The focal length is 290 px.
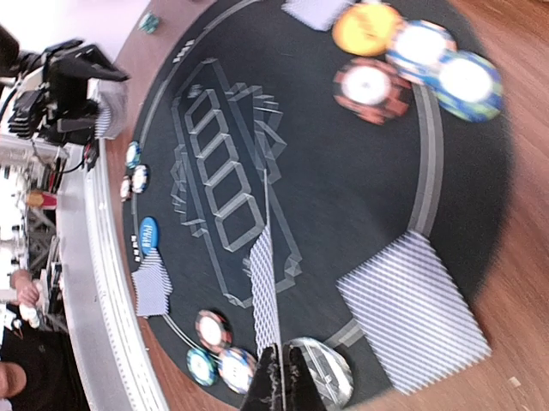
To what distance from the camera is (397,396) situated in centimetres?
15.0

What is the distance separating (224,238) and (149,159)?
19.6 cm

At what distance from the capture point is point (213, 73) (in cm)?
30.3

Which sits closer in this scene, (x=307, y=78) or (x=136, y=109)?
(x=307, y=78)

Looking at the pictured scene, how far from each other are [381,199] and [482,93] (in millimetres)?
92

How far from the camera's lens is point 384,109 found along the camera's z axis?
16.8cm

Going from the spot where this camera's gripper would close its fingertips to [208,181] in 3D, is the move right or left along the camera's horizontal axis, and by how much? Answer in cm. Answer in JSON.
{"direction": "left", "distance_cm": 7.2}

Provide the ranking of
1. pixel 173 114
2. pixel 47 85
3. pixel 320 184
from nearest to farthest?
pixel 320 184
pixel 47 85
pixel 173 114

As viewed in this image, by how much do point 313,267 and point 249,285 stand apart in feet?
0.214

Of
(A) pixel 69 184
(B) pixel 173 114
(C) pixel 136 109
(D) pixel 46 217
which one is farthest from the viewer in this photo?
(D) pixel 46 217

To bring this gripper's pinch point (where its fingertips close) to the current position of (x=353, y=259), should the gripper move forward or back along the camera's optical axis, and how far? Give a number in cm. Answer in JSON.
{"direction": "forward", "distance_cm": 9.0}

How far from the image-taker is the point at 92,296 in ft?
1.669

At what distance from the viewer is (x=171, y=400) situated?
30.5cm

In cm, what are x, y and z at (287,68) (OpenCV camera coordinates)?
(0.8, -11.6, 23.4)

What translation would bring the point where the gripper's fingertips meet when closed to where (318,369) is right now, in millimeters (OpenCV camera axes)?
(26, 62, 87)

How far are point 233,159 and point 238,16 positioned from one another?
0.593 ft

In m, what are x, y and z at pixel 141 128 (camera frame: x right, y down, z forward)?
(-0.214, -0.115, 0.409)

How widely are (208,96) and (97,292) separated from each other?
451mm

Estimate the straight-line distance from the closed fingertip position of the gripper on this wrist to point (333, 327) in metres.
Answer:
0.103

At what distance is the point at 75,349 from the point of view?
2.115 feet

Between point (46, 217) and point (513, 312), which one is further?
point (46, 217)

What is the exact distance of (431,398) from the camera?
136mm

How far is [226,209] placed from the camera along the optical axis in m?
0.262

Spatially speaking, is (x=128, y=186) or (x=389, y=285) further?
(x=128, y=186)

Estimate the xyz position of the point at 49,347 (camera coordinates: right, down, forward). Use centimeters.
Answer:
(-87.0, 54.8, 76.9)

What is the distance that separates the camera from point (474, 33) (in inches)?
5.46

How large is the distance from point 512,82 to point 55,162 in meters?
1.219
